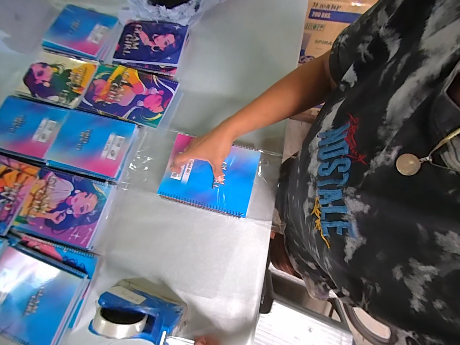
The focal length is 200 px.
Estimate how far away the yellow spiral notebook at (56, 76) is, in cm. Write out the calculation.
Opposite edges: (27, 70), (88, 86)
Actual size ≈ 17.9 cm
Size in the image = sqrt((88 - 27)^2 + (86 - 70)^2) = 63 px
Depth = focal length * actual size / size in the image = 200 * 17.9 / 63 = 56.8 cm
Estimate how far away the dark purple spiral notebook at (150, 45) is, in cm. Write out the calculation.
Opposite edges: (118, 39), (181, 53)
Actual size ≈ 18.5 cm
Size in the image = sqrt((181 - 118)^2 + (53 - 39)^2) = 65 px
Depth = focal length * actual size / size in the image = 200 * 18.5 / 65 = 56.9 cm
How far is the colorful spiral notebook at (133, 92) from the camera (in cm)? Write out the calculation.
Opposite edges: (89, 84), (168, 105)
Actual size ≈ 22.4 cm
Size in the image = sqrt((168 - 89)^2 + (105 - 84)^2) = 82 px
Depth = focal length * actual size / size in the image = 200 * 22.4 / 82 = 54.6 cm
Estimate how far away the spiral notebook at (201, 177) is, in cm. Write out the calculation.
Opposite edges: (167, 163), (253, 184)
Actual size ≈ 19.5 cm
Size in the image = sqrt((253 - 167)^2 + (184 - 163)^2) = 89 px
Depth = focal length * actual size / size in the image = 200 * 19.5 / 89 = 43.8 cm
